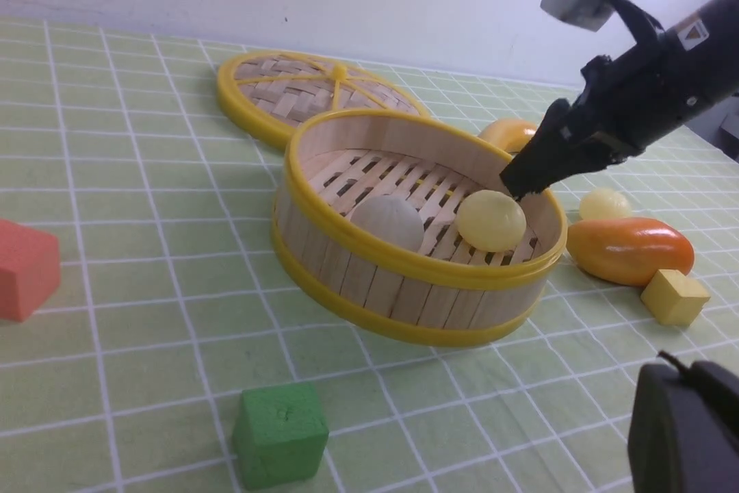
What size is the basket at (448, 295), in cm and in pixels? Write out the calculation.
Real span ≈ 19.0 cm
Edge pixels: (284, 175), (543, 285)
Span in pixels = sqrt((543 - 284)^2 + (285 - 175)^2) = 281 px
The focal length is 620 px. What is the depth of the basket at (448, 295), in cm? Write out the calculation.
Distance = focal length * real span / span in pixels = 620 * 19.0 / 281 = 41.9 cm
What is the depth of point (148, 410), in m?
0.30
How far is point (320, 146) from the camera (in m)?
0.49
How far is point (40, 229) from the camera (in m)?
0.38
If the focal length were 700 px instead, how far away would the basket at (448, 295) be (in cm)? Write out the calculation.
Distance = focal length * real span / span in pixels = 700 * 19.0 / 281 = 47.3 cm
